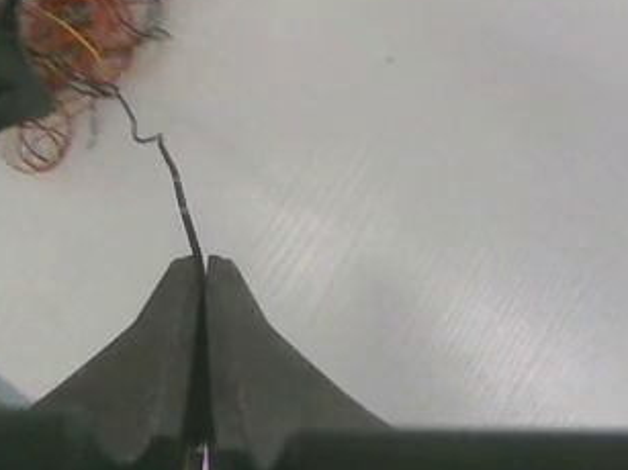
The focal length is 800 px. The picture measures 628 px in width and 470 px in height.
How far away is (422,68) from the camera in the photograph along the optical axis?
43.4 cm

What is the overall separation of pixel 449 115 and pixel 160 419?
373mm

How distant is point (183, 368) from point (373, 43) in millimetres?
365

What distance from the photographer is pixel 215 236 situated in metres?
0.439

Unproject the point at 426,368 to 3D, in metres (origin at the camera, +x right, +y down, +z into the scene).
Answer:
(0.057, 0.066, 0.427)

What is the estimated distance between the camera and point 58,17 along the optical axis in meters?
0.423

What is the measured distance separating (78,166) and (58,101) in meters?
0.044

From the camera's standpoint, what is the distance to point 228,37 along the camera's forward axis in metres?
0.443

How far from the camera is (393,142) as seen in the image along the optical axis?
433 millimetres

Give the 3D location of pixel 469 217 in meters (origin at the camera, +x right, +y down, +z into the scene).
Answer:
(0.079, -0.011, 0.428)

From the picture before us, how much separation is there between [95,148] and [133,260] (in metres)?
0.068

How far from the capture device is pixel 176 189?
44.1cm

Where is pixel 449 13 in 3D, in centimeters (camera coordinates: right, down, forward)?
(7.2, -11.9, 43.5)

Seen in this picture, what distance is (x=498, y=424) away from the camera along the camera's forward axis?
42.3 cm

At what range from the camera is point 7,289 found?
0.449 meters

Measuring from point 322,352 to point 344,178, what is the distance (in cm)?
9.2

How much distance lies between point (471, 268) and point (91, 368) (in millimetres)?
349

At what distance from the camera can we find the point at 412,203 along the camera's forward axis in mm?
431
